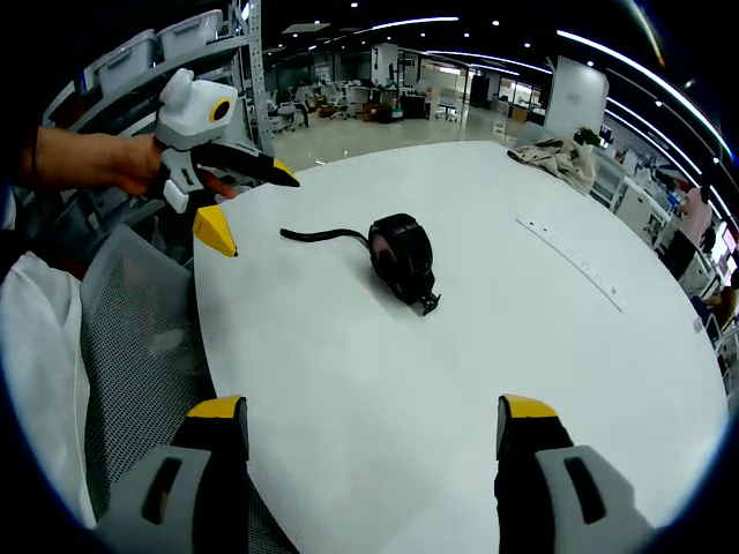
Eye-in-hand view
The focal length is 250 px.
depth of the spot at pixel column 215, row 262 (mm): 344
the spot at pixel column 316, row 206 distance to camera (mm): 444
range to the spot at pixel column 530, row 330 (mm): 263
